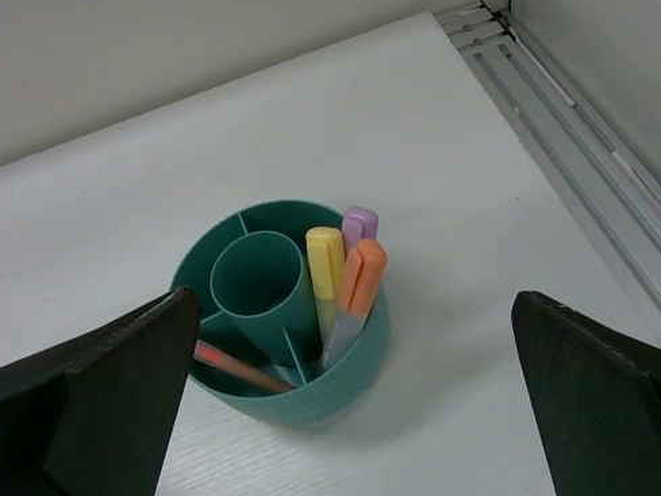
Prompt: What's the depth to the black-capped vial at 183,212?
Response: The camera can't see the black-capped vial from here.

Prompt: Point to a red pen.
Response: 238,366

Prompt: Do you have the round teal plastic organiser in sight?
Response: Yes

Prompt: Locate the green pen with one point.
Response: I can't tell, because I don't see any green pen.

Prompt: At what distance from the camera does the spot at pixel 658,231 appear?
Response: Roughly 17 in from the viewpoint.

Prompt: distance from camera to the spot at pixel 330,422?
Response: About 16 in from the camera.

